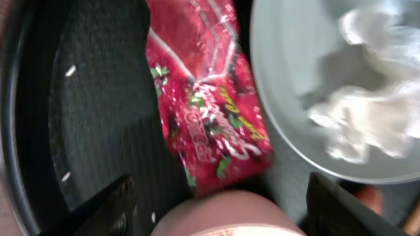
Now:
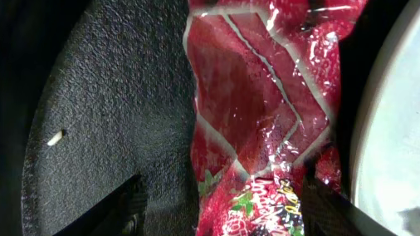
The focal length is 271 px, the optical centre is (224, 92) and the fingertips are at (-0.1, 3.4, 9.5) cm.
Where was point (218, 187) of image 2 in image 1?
[172, 81]
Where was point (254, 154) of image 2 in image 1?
[197, 66]
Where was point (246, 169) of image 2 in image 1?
[194, 76]
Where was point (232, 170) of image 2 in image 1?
[181, 72]
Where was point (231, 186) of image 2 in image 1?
[184, 86]
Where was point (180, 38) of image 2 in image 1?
out of view
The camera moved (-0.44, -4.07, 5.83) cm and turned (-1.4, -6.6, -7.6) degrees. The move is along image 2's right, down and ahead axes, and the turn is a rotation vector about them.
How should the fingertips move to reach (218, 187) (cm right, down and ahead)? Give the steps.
In image 1: (172, 81)
Lens distortion: small
With the camera's turn undone = (172, 81) rotated by (1.4, 6.6, 7.6) degrees = (206, 70)
Parallax in y = 70 - 187 = -117 px
Pixels from centre = 70 - 92 = -22 px
Depth = (focal length * move down - pixels from centre * move ahead) / parallax = (271 * (-4.07) - (-22) * 5.83) / (-117) = (-1102.97 - (-128.26)) / (-117) = -974.71 / (-117) = 8.3 cm
Right of the camera = (x - centre x) * depth / focal length = (218 - 224) * 8.3 / 271 = -0.2 cm
Down from the camera = (y - centre y) * depth / focal length = (187 - 92) * 8.3 / 271 = 2.9 cm
Offset = (right, down, depth) - fingertips = (-0.2, 2.9, 8.3) - (-0.1, 3.4, 9.5) = (-0.1, -0.5, -1.2) cm
Would the fingertips close on that exact spot? yes
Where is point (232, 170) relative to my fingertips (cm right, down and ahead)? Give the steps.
In image 1: (181, 72)
Lens distortion: small
With the camera's turn undone = (181, 72) rotated by (1.4, 6.6, 7.6) degrees = (216, 62)
Parallax in y = 62 - 170 = -108 px
Pixels from centre = 62 - 92 = -30 px
Depth = (focal length * move down - pixels from centre * move ahead) / parallax = (271 * (-4.07) - (-30) * 5.83) / (-108) = (-1102.97 - (-174.9)) / (-108) = -928.07 / (-108) = 8.6 cm
Right of the camera = (x - centre x) * depth / focal length = (232 - 224) * 8.6 / 271 = 0.3 cm
Down from the camera = (y - centre y) * depth / focal length = (170 - 92) * 8.6 / 271 = 2.5 cm
Offset = (right, down, depth) - fingertips = (0.3, 2.5, 8.6) - (-0.1, 3.4, 9.5) = (0.4, -0.9, -0.9) cm
Would the fingertips close on that exact spot? maybe
